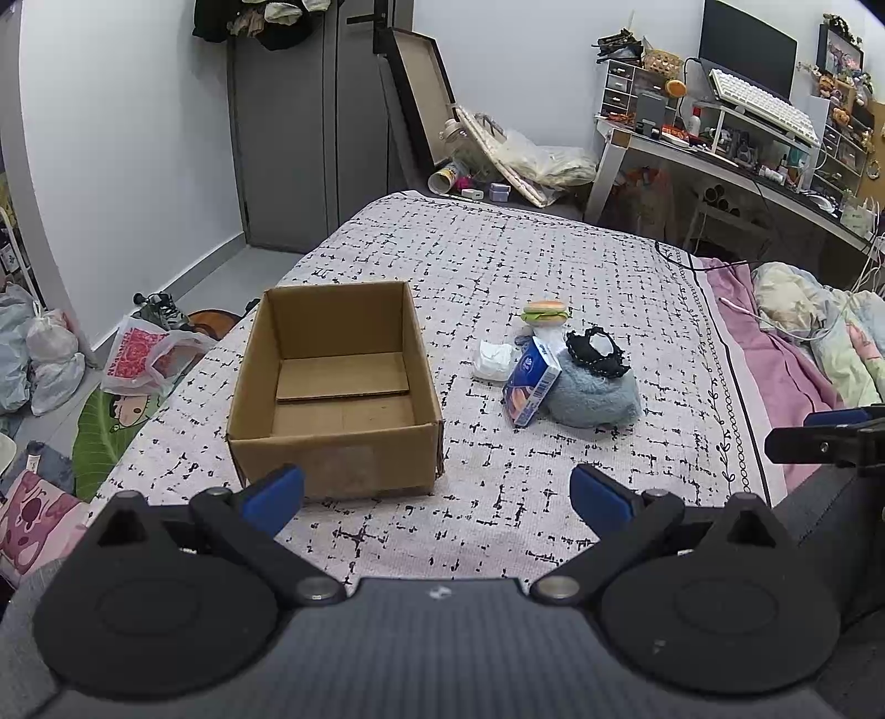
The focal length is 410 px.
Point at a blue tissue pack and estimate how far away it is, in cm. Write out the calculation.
Pixel: (536, 370)
Edge pixels: (508, 414), (548, 349)
Span in the image = sqrt((548 - 508)^2 + (414 - 349)^2) = 76 px
Actual span: about 7.4 cm
Depth = focal length * actual span / span in the image = 410 * 7.4 / 76 = 39.9 cm
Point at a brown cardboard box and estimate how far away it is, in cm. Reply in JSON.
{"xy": [333, 395], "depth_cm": 41.1}
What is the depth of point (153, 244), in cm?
116.9
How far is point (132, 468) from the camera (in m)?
0.307
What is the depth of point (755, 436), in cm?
39.3
